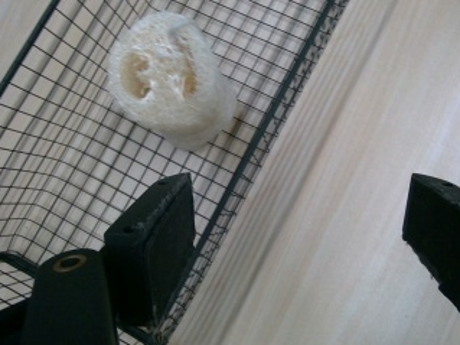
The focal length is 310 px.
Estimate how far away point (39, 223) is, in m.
0.243
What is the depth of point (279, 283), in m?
0.228
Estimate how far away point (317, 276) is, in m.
0.227
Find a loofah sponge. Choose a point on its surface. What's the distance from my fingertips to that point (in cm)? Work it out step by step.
Where the fingertips would meet: pixel (299, 194), depth ~ 11.4 cm
Loofah sponge: pixel (169, 88), depth ~ 16.7 cm
Ahead = object depth - fingertip depth = 16.7 - 11.4 = 5.3 cm
Right of the fingertips ~ -6.5 cm
Down from the fingertips ~ -5.3 cm
Straight-line distance = sqrt(ahead**2 + right**2 + down**2) = sqrt(5.3**2 + (-6.5)**2 + (-5.3)**2) = 9.9 cm
